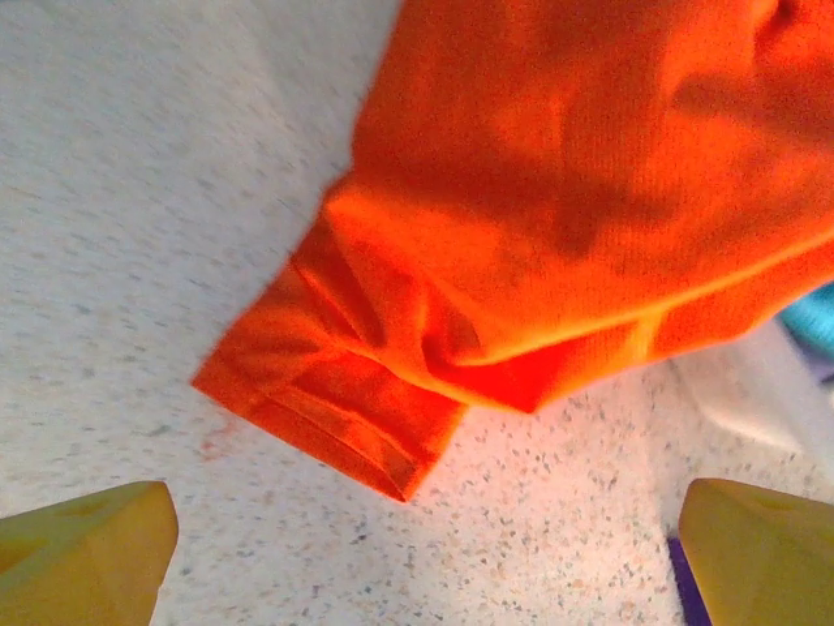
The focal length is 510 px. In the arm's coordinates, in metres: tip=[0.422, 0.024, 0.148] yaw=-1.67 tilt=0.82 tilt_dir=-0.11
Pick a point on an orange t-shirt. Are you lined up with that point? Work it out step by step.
Orange t-shirt: at (587, 192)
Spot straight below the gripper: (423, 508)
Gap right in the image ≈ 0.048 m
Gap up in the image ≈ 0.084 m
Image right, in the arm's axes = (cos(yaw), sin(yaw)) = (cos(-1.67), sin(-1.67)) = (-0.099, -0.995)
Image up, in the arm's axes = (-sin(yaw), cos(yaw)) = (0.995, -0.099)
Move = gap right * image right + gap up * image up = 0.048 * (-0.099, -0.995) + 0.084 * (0.995, -0.099) = (0.079, -0.056) m
New position = tip + move = (0.422, 0.024) + (0.079, -0.056) = (0.501, -0.032) m
Distance to move = sqrt(0.079^2 + (-0.056)^2) = 0.097 m
Lined up (within 0.02 m)? 0.097 >= 0.02, so no
